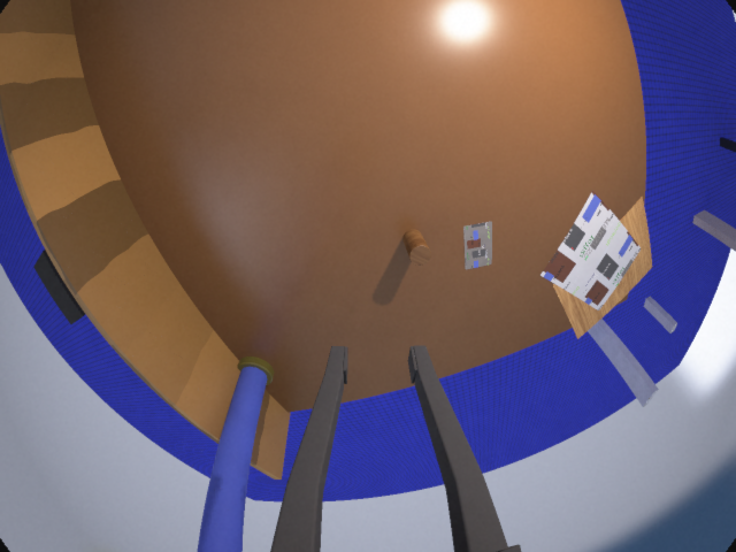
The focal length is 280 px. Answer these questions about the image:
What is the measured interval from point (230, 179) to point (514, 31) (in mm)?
507

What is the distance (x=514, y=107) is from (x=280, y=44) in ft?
1.184

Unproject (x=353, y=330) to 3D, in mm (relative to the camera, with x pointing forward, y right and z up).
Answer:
(552, -29, -109)

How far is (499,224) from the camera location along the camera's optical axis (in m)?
0.447

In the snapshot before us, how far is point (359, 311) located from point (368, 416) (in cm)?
198.8

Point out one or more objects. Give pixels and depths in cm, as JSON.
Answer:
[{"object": "card", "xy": [477, 245], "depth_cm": 46.5}, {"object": "cylinder", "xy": [416, 247], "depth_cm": 39.3}]

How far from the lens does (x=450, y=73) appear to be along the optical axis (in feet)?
1.044

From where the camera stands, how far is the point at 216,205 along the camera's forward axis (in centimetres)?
40.4

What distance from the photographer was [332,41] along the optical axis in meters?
0.290

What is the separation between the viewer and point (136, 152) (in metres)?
0.336

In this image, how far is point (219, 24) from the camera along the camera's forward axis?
0.252m

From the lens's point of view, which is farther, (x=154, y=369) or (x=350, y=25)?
(x=154, y=369)

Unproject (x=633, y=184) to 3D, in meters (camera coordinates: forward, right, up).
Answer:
(0.399, 0.584, 0.201)

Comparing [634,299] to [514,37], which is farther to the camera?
[634,299]

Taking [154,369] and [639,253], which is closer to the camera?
[154,369]

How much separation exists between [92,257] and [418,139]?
527 mm

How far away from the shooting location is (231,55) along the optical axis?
0.284m

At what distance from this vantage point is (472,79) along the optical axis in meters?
0.322
